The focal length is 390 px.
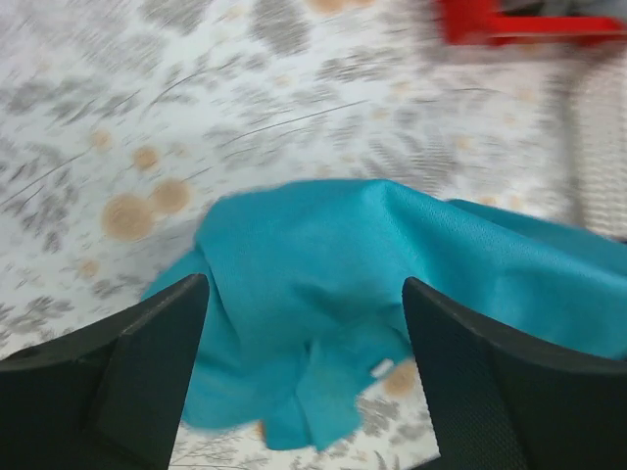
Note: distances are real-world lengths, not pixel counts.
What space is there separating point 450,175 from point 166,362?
0.401m

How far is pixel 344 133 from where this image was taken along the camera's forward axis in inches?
15.48

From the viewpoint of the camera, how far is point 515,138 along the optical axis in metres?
0.466

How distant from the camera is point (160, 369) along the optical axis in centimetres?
10.5

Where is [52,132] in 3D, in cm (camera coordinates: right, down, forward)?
(-20.7, -8.6, 31.0)

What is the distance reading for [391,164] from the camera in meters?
0.412

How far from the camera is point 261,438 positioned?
0.379 m

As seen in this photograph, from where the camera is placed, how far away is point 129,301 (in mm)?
335

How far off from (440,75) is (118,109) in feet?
1.098

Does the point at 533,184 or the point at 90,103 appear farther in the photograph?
the point at 533,184

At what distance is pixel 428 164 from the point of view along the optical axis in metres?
0.428

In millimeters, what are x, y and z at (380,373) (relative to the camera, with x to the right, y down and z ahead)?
(80, 144, 410)

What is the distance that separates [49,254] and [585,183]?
23.67 inches

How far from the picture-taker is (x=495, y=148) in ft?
1.498

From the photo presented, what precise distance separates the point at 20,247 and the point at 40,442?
1.015ft

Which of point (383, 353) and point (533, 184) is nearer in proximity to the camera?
point (383, 353)

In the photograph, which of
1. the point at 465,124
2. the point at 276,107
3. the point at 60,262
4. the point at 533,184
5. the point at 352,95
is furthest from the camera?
the point at 533,184

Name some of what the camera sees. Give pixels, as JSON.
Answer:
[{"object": "teal cloth", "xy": [372, 265]}]
